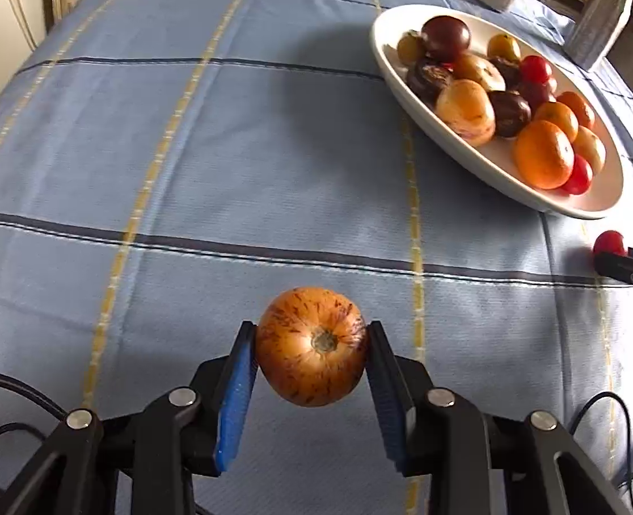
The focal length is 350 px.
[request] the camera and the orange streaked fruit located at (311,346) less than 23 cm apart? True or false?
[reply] True.
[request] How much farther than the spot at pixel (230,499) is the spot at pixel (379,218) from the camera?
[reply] 7.1 cm.
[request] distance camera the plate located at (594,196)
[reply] 21.4 cm.
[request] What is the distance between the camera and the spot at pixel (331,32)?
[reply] 28.1 cm.
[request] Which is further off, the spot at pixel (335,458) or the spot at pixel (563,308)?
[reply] The spot at pixel (563,308).
